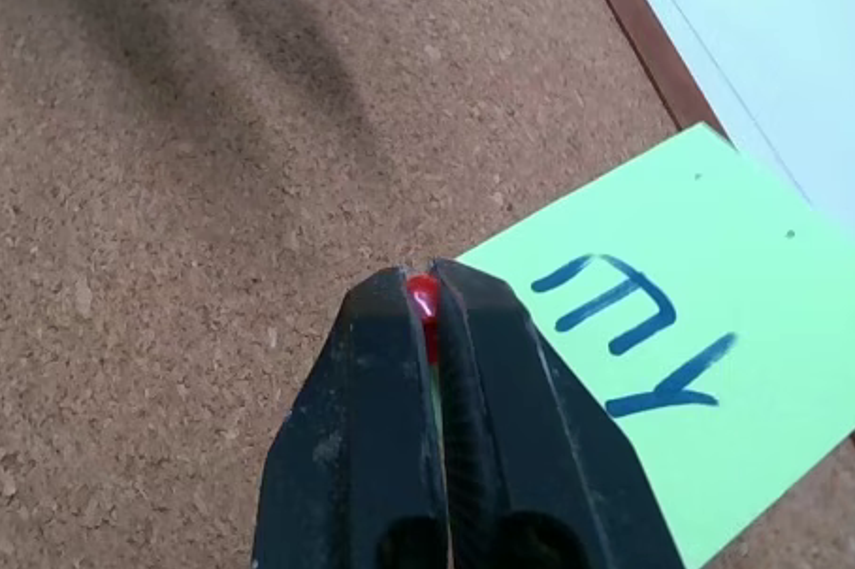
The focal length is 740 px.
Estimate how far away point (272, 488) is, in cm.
6.4
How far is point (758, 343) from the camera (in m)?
0.112
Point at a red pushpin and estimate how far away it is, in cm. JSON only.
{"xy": [422, 285], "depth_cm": 9.8}
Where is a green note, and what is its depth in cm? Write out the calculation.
Location: (727, 323)
Endpoints: (621, 169), (826, 450)
Span in pixels = √((826 − 621)² + (450 − 169)²) = 348 px
Actual span ≈ 5.5 cm
Distance = focal length × actual span ÷ span in pixels = 740 × 5.5 ÷ 348 = 11.7 cm
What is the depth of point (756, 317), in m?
0.115
